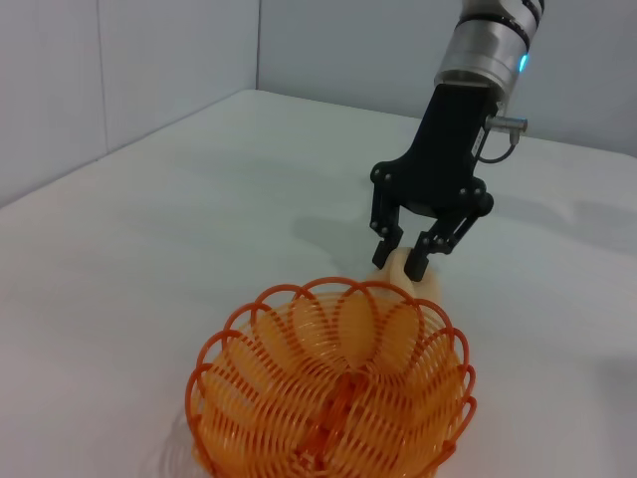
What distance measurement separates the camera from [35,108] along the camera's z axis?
0.544 m

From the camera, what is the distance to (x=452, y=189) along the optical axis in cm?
41.4

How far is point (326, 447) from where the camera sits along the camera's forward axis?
320 mm

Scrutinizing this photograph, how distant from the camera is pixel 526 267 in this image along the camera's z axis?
1.748ft

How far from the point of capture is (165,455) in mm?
313

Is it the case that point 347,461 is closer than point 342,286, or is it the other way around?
point 347,461

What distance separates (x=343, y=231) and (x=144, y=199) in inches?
7.45

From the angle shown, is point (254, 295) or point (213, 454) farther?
point (254, 295)

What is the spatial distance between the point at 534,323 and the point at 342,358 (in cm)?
16.5

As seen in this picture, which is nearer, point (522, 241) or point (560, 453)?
point (560, 453)

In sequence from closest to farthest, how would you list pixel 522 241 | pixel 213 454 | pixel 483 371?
pixel 213 454, pixel 483 371, pixel 522 241

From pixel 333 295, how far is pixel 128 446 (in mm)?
163

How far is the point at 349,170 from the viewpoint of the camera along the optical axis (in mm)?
693

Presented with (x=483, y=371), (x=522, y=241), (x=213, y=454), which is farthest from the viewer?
(x=522, y=241)

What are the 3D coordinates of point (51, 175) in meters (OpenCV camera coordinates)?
(-0.249, -0.063, 0.585)

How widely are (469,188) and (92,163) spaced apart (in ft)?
1.320

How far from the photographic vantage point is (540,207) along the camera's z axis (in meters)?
0.657

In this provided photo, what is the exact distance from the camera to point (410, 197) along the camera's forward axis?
0.425 metres

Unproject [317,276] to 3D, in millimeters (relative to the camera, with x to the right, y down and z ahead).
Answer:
(4, 28, 482)

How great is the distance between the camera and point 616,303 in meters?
0.495

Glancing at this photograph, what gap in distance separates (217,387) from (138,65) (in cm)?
45.7

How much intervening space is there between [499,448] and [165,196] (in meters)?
0.378

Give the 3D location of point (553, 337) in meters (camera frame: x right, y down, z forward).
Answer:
(0.175, 0.069, 0.443)
